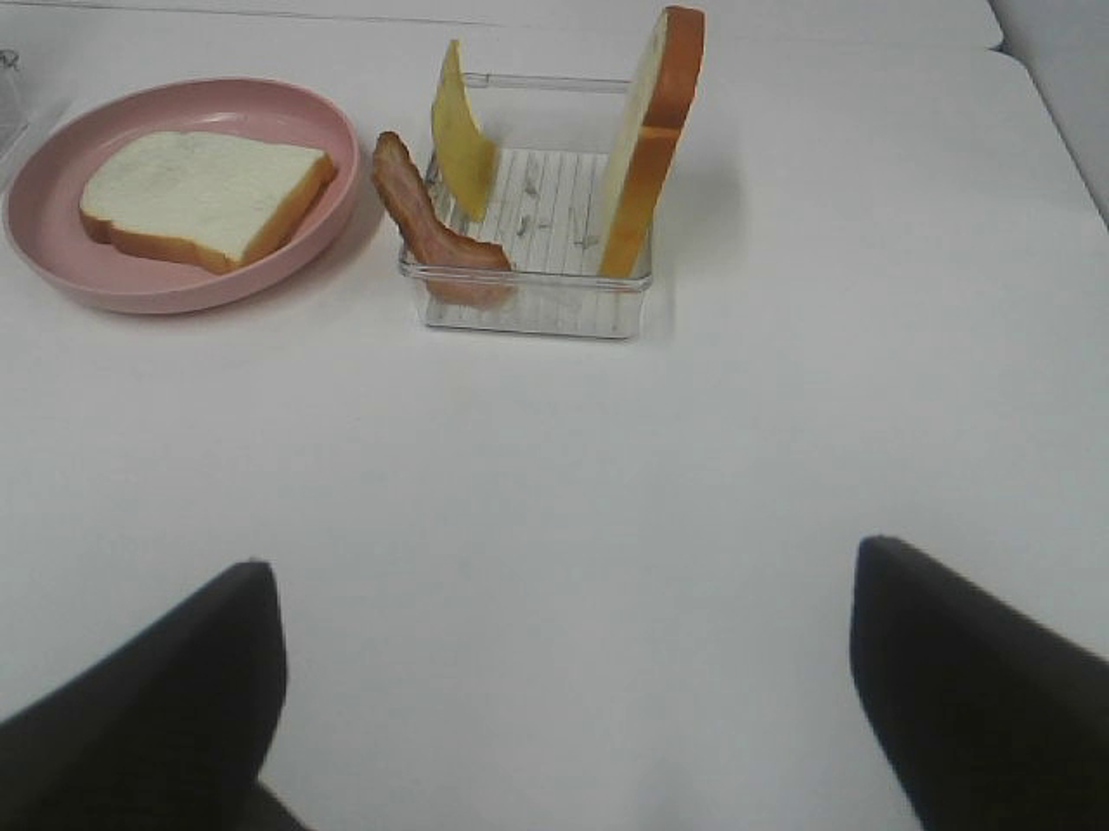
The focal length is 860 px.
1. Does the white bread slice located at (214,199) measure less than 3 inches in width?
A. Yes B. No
B
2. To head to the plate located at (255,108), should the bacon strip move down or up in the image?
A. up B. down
A
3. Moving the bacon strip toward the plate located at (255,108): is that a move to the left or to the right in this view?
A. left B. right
A
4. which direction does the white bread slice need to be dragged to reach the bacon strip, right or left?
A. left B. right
B
